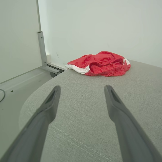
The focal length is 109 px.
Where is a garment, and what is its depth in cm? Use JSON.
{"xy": [100, 64], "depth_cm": 39.7}
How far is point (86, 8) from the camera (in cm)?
69.8
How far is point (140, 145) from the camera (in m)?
0.056
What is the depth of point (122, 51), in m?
0.705
